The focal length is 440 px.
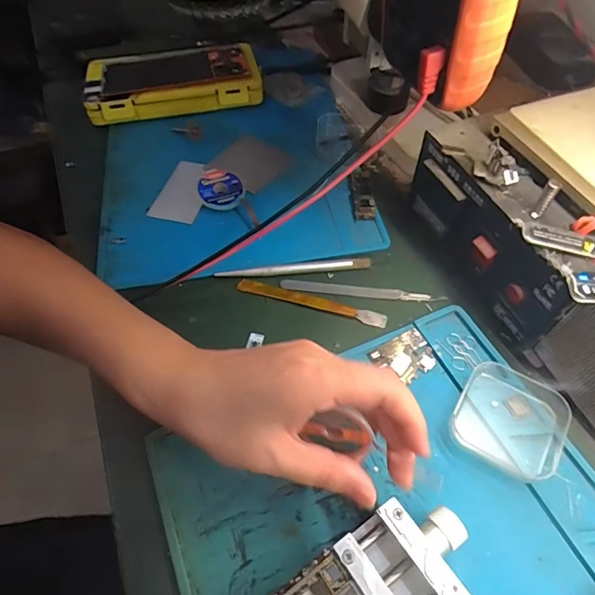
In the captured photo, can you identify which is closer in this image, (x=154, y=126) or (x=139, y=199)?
(x=139, y=199)

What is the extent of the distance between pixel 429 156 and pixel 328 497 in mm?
252

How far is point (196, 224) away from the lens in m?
0.40

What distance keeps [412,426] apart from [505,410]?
10.7 cm

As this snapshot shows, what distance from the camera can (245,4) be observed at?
0.32m

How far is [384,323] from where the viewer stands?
337 millimetres

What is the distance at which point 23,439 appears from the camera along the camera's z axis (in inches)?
41.23

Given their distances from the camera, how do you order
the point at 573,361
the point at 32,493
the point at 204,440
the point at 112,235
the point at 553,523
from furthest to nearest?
the point at 32,493
the point at 112,235
the point at 573,361
the point at 553,523
the point at 204,440

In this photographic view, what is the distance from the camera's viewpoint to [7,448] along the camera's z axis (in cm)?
103.8

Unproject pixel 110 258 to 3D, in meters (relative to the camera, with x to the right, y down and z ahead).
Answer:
(-0.159, -0.033, 0.374)

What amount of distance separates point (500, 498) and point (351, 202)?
0.26 m

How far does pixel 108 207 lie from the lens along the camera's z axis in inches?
16.09

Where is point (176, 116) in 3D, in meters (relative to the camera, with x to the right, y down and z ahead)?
(-0.133, -0.198, 0.483)

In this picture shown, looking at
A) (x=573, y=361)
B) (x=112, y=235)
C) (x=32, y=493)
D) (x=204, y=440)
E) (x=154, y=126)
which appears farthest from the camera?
(x=32, y=493)

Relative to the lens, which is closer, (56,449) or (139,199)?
(139,199)

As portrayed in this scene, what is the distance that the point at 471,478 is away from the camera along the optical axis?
0.27 metres

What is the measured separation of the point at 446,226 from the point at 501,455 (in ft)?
0.54

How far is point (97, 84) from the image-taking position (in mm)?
472

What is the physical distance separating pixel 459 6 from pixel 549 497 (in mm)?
275

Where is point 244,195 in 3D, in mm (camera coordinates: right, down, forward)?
(-49, -94, 406)

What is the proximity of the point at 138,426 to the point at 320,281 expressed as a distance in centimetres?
17.5

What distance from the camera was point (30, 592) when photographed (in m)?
0.39

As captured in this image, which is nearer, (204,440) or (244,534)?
(204,440)
